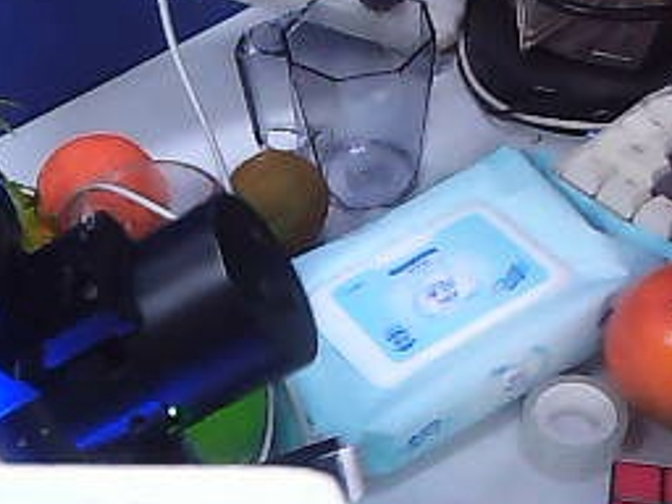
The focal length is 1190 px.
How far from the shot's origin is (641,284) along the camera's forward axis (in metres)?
0.560

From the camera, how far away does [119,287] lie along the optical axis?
13.55 inches

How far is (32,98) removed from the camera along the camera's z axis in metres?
0.767

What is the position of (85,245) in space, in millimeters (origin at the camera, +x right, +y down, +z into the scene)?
(-75, -2, 354)

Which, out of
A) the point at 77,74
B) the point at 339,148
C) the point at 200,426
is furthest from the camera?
the point at 77,74

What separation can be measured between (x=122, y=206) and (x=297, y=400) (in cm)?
14.9

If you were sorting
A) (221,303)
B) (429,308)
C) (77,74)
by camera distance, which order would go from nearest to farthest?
(221,303) < (429,308) < (77,74)

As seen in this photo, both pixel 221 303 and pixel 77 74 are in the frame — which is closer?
pixel 221 303

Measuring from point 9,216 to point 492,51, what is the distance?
43.5 cm

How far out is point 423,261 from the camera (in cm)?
60.0

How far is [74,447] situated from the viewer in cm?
36.3

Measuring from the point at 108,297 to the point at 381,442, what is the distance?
0.770 feet

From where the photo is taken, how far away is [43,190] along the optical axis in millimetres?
641

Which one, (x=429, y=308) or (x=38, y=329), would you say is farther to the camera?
(x=429, y=308)

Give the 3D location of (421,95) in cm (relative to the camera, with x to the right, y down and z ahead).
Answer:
(4.3, -8.1, 64.2)

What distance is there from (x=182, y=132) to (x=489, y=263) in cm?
24.8

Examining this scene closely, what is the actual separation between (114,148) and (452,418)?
23.4cm

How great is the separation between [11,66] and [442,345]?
35.0cm

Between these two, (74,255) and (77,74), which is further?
(77,74)

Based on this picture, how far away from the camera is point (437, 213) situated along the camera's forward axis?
621 mm

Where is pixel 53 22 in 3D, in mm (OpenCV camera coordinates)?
(-177, -145, 745)

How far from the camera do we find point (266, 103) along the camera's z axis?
0.682 metres

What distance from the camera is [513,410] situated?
0.585m
